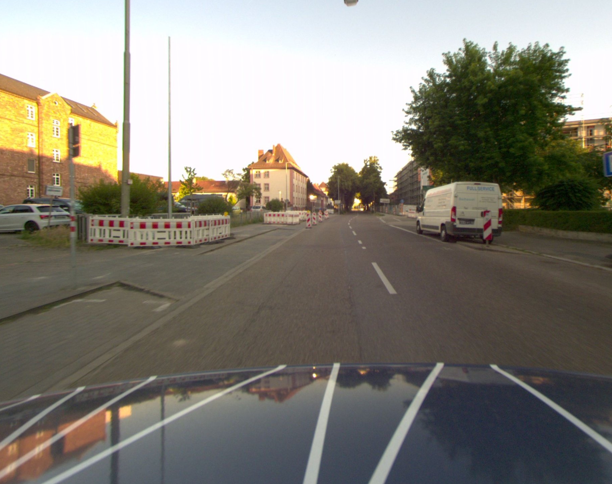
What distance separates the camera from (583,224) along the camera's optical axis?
11.9 metres

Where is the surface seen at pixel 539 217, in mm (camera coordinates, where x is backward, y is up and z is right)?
(-14771, 1253, 12349)

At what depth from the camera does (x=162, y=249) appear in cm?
1273

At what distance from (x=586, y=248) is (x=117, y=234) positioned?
59.4 feet

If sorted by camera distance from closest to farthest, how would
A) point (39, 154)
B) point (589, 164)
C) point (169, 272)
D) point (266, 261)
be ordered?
point (169, 272) → point (266, 261) → point (589, 164) → point (39, 154)

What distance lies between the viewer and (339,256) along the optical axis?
10.7m

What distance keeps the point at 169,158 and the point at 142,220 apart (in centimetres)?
354

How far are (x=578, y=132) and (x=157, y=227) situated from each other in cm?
5360

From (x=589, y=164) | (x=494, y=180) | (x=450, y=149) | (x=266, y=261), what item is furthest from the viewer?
(x=589, y=164)

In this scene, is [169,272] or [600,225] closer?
[169,272]

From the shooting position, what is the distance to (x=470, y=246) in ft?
36.1

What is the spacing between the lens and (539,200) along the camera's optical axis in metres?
19.9

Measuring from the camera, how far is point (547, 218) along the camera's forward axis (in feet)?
47.2

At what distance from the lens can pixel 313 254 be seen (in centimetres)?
1124

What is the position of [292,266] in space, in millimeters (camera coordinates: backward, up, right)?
(-9161, -673, -325)

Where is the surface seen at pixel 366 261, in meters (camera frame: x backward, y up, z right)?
(-9.37, -0.58, 1.92)

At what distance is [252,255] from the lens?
446 inches

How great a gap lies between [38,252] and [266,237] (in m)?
9.35

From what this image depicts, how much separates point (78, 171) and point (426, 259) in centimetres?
6325

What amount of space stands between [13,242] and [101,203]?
3.23 m

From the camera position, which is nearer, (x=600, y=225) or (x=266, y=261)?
(x=266, y=261)

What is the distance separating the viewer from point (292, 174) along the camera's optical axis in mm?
76579

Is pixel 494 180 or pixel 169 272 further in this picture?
pixel 494 180
